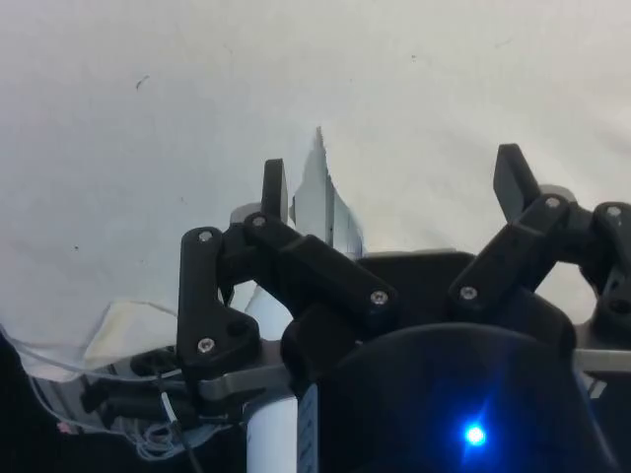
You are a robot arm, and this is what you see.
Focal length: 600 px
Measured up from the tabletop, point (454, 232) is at 0cm.
